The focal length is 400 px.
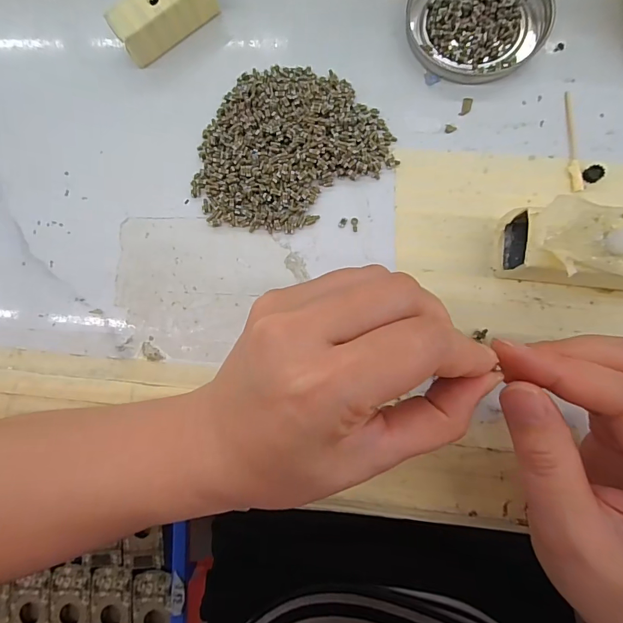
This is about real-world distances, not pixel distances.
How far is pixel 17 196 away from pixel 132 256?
0.294ft

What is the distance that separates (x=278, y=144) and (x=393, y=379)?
16.5cm

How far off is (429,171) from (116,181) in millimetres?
189

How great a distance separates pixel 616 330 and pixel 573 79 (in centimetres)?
14.3

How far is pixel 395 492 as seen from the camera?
0.221m

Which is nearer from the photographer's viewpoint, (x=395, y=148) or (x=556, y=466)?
(x=556, y=466)

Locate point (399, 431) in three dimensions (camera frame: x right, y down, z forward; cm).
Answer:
(3.1, 4.2, 15.1)

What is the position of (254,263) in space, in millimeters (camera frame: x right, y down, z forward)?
(-34, -29, 233)

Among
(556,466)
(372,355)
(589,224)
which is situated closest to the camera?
(372,355)

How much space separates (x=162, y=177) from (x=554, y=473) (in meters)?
0.241

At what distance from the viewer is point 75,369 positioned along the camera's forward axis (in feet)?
0.745

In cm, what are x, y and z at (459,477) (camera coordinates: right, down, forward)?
(7.4, 8.4, 22.0)

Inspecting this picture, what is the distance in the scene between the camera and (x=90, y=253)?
0.234 metres

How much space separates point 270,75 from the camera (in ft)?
0.777

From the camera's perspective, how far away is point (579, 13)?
0.238 m

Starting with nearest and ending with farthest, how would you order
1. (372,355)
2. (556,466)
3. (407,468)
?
(372,355)
(556,466)
(407,468)

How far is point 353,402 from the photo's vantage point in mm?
119

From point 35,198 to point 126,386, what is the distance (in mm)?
134

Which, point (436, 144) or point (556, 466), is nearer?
point (556, 466)

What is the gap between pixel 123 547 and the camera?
1.575 ft

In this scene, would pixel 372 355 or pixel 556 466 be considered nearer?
pixel 372 355

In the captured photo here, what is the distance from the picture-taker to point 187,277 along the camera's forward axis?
232 mm

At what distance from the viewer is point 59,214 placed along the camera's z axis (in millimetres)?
237
